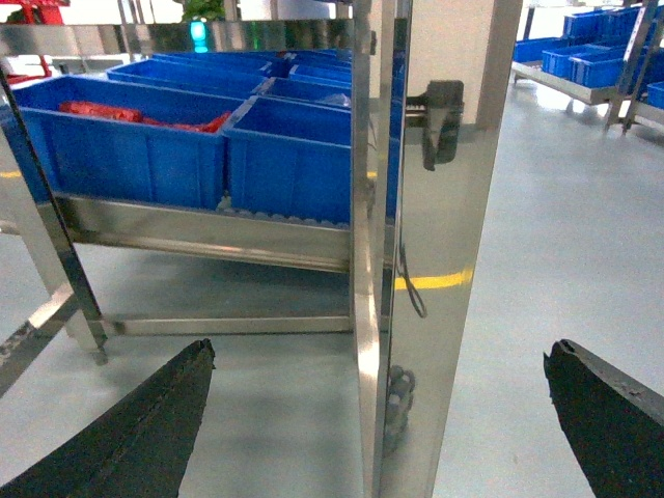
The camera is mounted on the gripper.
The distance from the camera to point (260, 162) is 84cm.
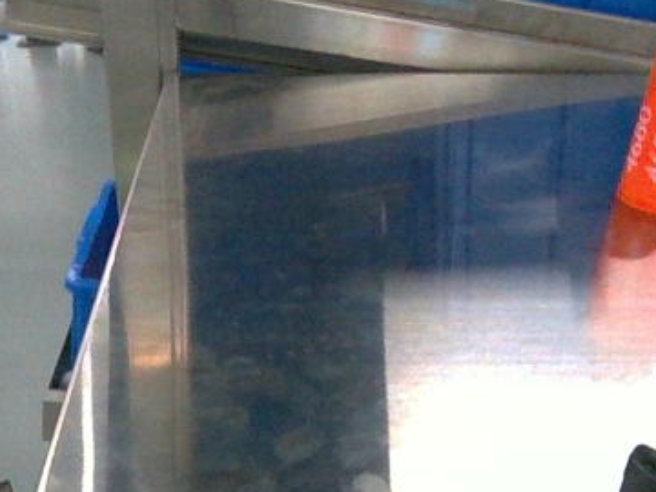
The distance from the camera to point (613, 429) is 25cm.
